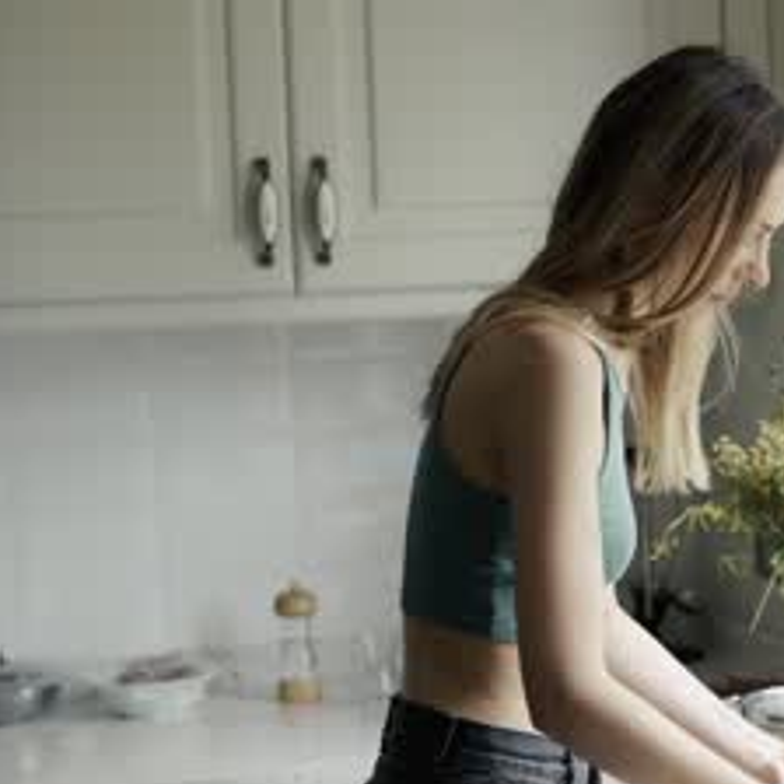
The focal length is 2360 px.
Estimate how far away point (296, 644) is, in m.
3.150
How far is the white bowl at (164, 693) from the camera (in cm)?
300.6
